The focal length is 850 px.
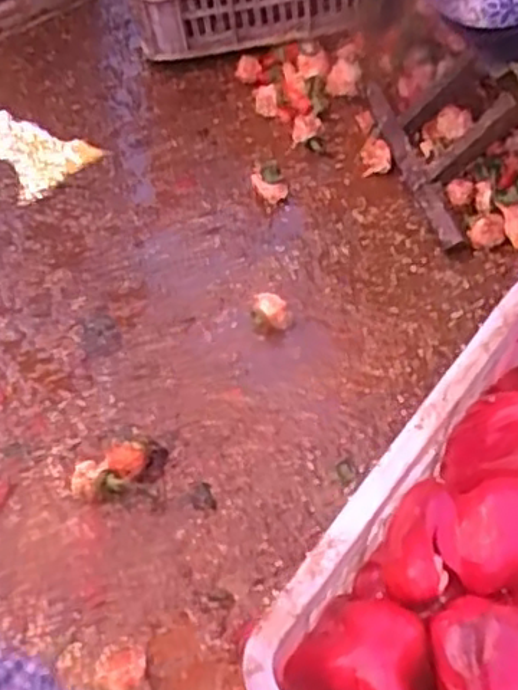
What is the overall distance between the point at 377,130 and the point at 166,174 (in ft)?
0.892

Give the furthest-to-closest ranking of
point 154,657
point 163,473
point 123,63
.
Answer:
point 123,63 → point 163,473 → point 154,657

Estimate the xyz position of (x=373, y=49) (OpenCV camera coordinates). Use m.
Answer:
(0.152, -0.396, 1.137)

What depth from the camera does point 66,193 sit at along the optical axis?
3.464 ft

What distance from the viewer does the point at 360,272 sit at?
0.974 meters

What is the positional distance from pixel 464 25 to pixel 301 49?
0.444 meters

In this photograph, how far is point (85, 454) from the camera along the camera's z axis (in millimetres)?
855

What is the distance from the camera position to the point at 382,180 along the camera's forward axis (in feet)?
3.456

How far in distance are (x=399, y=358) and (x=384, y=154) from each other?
0.290 metres

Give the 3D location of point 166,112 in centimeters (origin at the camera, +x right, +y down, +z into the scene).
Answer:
(-12.4, -30.8, 112.1)

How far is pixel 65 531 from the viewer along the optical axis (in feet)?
2.710

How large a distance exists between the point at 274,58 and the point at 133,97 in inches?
7.79

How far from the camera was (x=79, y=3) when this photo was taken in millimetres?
1247

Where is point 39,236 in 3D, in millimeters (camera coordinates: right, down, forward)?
(-266, -132, 1020)

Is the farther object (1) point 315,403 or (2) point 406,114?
(2) point 406,114

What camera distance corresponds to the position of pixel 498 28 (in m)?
0.719

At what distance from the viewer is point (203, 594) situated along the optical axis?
2.556ft

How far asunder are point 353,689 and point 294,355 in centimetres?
46.3

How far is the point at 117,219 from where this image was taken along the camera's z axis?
103.4cm

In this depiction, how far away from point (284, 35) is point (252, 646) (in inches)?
35.35

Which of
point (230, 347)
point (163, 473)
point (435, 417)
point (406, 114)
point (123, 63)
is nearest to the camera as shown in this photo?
point (435, 417)

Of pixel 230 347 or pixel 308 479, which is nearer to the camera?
pixel 308 479

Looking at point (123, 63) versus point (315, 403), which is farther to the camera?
point (123, 63)
